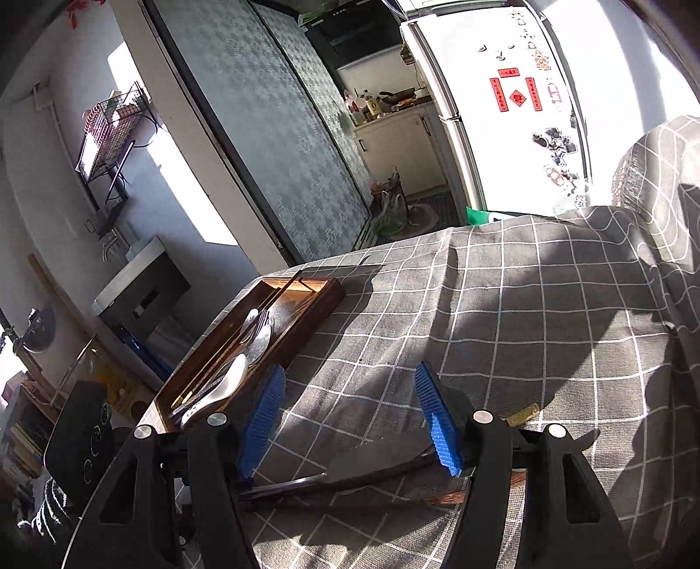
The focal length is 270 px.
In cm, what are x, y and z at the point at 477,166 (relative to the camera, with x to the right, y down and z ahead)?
(35.4, -35.5, 61.9)

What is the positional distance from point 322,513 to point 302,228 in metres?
1.065

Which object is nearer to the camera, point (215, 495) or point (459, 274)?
point (215, 495)

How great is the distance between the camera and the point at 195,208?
2.225 ft

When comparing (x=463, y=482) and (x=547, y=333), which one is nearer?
(x=463, y=482)

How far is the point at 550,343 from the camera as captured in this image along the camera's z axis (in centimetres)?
15.6

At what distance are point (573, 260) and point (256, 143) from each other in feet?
3.545

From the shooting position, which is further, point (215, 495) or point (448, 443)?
point (448, 443)

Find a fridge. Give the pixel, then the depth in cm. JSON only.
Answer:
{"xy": [502, 109], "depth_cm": 48.6}

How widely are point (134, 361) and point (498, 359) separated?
4.574 feet

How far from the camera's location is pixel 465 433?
7.0 centimetres

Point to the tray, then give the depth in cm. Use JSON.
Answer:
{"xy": [323, 302], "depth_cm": 30.8}

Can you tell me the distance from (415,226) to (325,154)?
2.357 feet

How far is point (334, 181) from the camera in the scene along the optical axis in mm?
1434

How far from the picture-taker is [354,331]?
0.270m

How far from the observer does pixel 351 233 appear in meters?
1.507

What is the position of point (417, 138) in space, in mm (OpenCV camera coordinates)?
(494, -1135, 1678)

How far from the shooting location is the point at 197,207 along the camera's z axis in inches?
26.54

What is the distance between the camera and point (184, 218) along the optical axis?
718 mm
